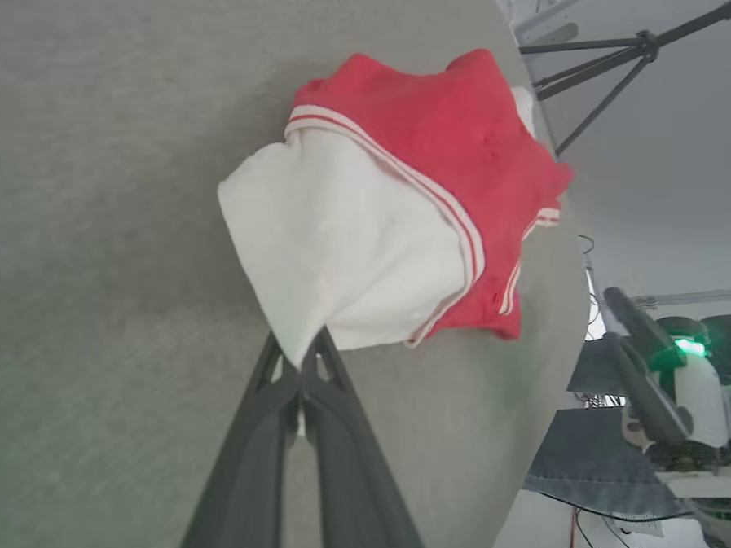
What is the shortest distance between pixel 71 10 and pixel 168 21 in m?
0.048

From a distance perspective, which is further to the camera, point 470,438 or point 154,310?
point 470,438

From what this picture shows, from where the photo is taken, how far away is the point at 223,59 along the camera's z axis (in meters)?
0.212

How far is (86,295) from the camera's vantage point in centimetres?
13.9

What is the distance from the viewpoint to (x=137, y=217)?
0.519ft

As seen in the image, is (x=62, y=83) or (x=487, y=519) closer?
(x=62, y=83)

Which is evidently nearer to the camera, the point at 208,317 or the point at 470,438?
the point at 208,317

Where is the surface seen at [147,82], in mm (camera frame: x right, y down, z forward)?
(-104, -92, 176)

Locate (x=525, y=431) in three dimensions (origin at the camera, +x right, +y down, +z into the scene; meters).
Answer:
(0.146, 0.147, 0.399)

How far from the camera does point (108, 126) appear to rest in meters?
0.158

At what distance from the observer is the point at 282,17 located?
0.832 ft

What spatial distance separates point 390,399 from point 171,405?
0.467 feet

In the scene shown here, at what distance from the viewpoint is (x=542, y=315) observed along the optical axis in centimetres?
47.6

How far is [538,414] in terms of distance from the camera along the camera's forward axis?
42.8 centimetres

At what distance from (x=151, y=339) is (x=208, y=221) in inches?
2.38

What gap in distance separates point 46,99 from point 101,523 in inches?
6.51

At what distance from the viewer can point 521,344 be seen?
1.385 ft
